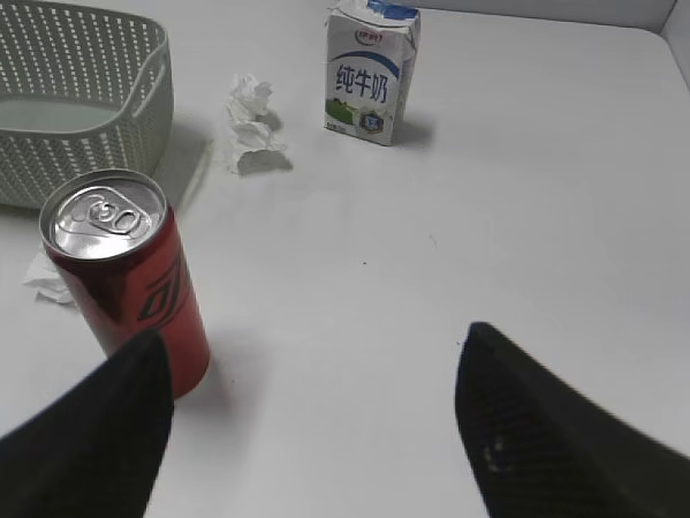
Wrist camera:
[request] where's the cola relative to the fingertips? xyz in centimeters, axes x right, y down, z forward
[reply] (-8.4, -1.6, 12.4)
